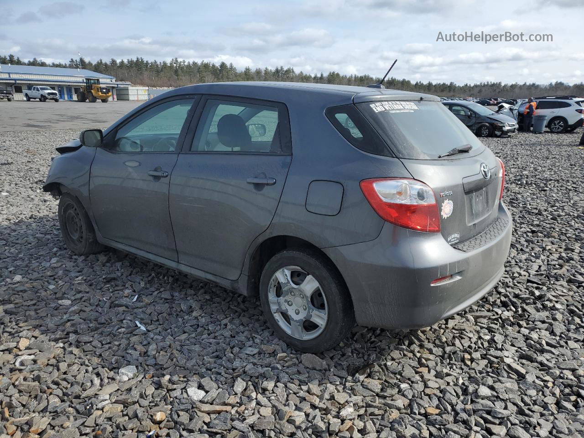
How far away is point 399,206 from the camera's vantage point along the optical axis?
261 centimetres

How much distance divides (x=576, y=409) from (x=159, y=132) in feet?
11.8

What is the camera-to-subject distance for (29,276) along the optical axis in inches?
171

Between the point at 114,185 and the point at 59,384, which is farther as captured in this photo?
the point at 114,185

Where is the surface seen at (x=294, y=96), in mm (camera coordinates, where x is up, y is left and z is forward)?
(829, -14, 3178)

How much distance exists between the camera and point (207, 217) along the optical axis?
342 cm

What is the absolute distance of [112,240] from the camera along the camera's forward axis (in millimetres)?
4422

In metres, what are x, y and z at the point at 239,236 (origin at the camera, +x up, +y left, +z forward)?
(-0.12, 0.36, 3.26)

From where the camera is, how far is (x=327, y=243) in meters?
2.80

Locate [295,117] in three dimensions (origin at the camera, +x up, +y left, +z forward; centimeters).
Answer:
(67, -3, 309)

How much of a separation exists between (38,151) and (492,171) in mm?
12597

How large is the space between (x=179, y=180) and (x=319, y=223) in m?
1.30

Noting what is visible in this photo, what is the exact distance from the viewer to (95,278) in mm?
4363

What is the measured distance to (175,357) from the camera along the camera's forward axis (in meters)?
3.15

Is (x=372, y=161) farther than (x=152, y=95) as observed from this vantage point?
No

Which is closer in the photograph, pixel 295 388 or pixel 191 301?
pixel 295 388

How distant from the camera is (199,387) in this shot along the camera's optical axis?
9.40ft

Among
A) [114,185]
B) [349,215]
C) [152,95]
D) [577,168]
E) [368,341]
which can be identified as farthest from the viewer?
[152,95]

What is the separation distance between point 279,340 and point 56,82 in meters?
88.0

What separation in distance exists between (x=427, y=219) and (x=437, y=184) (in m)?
0.23

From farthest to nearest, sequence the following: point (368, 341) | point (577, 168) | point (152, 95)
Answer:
1. point (152, 95)
2. point (577, 168)
3. point (368, 341)

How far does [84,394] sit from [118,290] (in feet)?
4.76

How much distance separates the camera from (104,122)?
24141 mm
